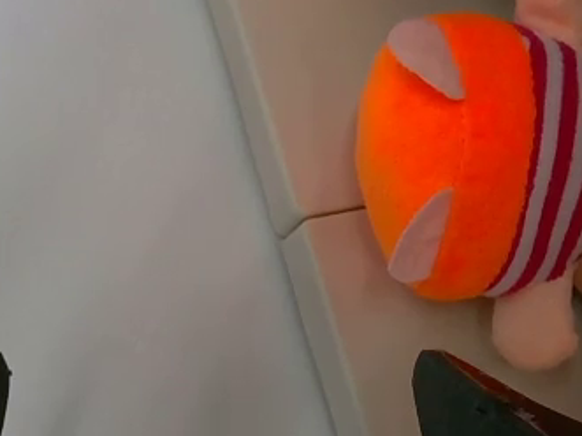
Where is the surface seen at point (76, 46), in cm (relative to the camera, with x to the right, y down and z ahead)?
(-8.5, -6.8, 27.2)

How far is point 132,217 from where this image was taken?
25.4cm

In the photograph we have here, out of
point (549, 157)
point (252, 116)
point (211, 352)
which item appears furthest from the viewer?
point (252, 116)

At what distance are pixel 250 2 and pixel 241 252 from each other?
96 mm

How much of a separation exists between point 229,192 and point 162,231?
31 mm

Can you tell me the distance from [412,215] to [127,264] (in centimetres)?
10.6

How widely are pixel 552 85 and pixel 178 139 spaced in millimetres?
136

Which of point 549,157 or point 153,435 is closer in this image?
point 549,157

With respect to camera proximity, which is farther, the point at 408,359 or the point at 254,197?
the point at 254,197

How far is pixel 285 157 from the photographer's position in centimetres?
25.4

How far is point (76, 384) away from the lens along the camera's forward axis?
0.227 m

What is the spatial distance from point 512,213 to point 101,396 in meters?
0.144

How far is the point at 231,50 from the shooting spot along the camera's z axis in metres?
0.276

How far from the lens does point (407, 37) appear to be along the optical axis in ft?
0.664

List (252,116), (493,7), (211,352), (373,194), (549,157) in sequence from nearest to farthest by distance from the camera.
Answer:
(549,157) < (373,194) < (211,352) < (252,116) < (493,7)

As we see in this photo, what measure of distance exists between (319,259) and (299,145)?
4.4 centimetres

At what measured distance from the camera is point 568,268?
221 millimetres

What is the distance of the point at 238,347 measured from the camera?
0.249 m

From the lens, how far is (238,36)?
0.885ft

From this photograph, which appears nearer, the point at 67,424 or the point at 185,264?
the point at 67,424

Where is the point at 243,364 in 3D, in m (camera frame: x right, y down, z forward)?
(-0.017, 0.053, 0.247)

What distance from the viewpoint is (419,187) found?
201 millimetres

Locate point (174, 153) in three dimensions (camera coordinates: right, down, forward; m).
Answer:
(-0.046, -0.025, 0.269)
